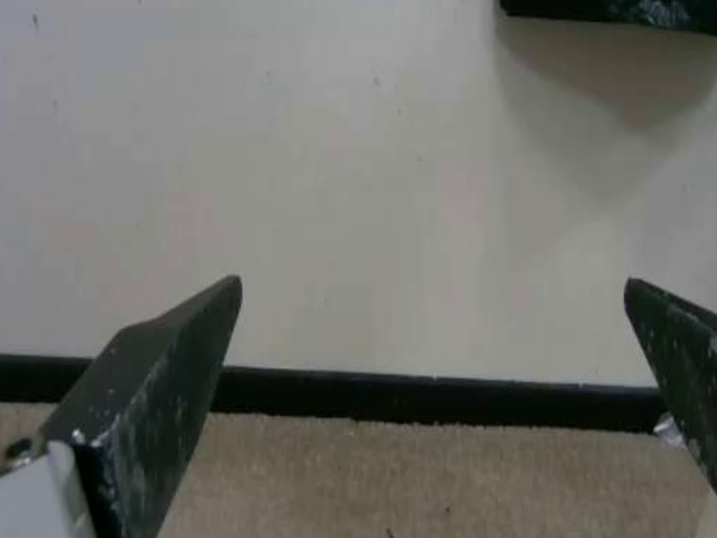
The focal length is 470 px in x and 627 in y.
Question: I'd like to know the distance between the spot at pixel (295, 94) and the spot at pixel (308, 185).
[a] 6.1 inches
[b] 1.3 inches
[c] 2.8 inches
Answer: c

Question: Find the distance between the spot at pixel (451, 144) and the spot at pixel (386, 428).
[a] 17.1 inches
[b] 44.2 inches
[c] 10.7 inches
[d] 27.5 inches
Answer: c

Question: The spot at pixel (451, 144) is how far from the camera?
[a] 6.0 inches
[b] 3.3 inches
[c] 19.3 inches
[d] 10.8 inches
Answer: c

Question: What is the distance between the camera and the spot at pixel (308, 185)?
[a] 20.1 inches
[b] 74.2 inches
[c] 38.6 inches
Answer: a

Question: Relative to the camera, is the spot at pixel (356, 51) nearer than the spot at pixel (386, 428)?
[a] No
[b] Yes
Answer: b

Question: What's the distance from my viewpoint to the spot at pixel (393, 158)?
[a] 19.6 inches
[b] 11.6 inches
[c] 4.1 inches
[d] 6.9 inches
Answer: a

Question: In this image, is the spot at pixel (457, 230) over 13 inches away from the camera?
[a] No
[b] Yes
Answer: b

